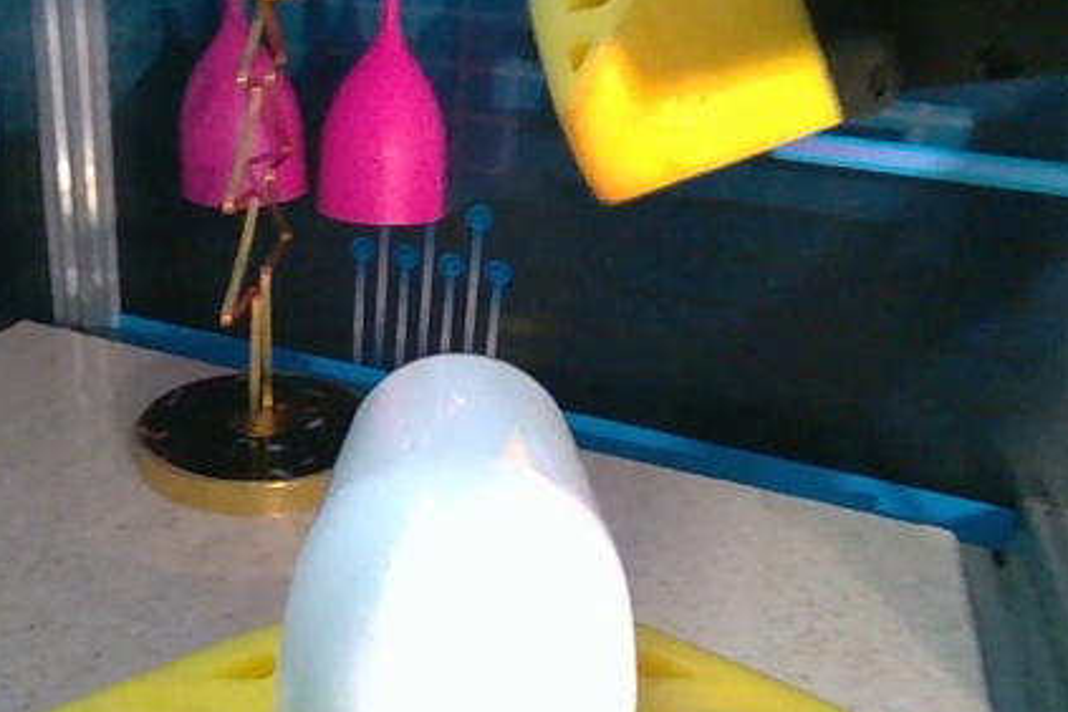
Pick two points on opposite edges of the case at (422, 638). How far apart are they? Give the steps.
Real span ≈ 2.1 cm
Edge pixels: (281, 638), (634, 638)
Span in the image = 634 - 281 = 353 px
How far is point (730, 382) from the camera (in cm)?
67.8
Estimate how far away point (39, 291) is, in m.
0.827
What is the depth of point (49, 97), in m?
0.782
